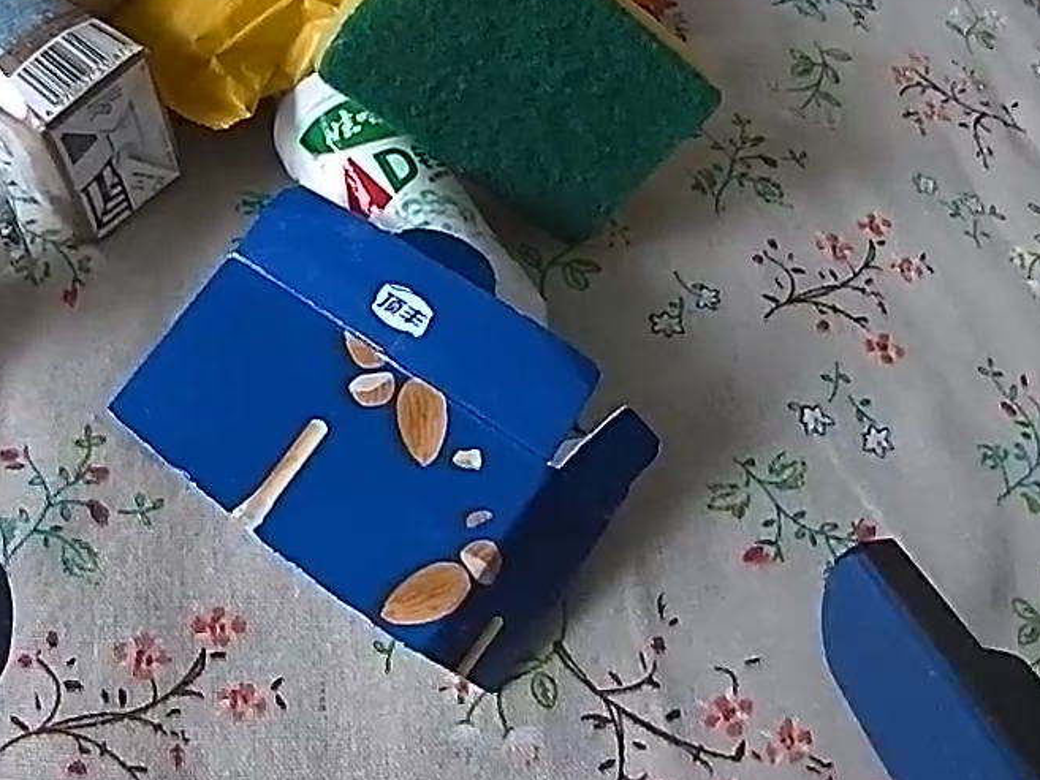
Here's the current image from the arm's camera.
Is the 3.8 cm opening of the gripper too small for the flattened blue almond carton at (374, 442)? Answer: yep
If the green-and-yellow sponge at (515, 57) were picked up and set down at the pale blue carton at (27, 68), which way would it have moved across the image: left or right? Answer: left
From the camera's view, does the flattened blue almond carton at (374, 442) sit to the right or to the left of the pale blue carton at (27, 68)? Answer: right
Tell me whether the flattened blue almond carton at (374, 442) needs to go down or up in the image to reach the green-and-yellow sponge at (515, 57). Answer: up
Taking the pale blue carton at (27, 68) as the starting point, is the flattened blue almond carton at (374, 442) up or down in the frame? Answer: down
